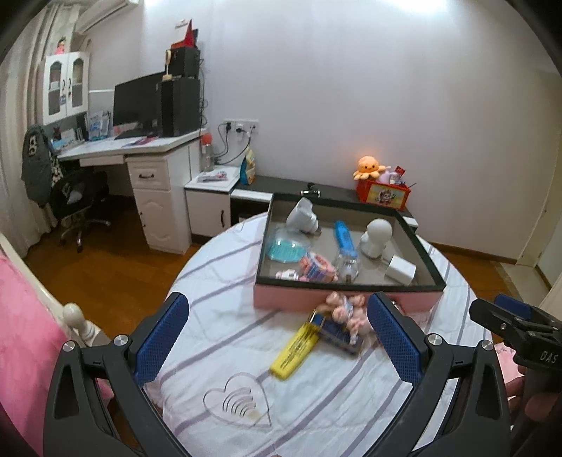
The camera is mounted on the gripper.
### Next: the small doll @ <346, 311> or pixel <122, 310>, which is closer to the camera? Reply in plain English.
Between pixel <122, 310> and the small doll @ <346, 311>, the nearer to the camera turns out to be the small doll @ <346, 311>.

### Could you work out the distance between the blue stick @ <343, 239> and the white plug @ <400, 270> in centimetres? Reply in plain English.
The real-world distance between the blue stick @ <343, 239> and the white plug @ <400, 270> is approximately 12.2 centimetres.

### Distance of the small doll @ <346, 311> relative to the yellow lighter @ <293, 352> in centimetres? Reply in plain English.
The direct distance between the yellow lighter @ <293, 352> and the small doll @ <346, 311> works out to 7.4 centimetres.

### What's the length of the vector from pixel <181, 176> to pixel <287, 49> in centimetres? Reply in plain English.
The Euclidean distance from pixel <181, 176> to pixel <287, 49> measures 105.8 centimetres.

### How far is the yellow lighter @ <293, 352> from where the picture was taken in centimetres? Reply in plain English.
Along the camera's viewing axis, the yellow lighter @ <293, 352> is 21.4 centimetres out.

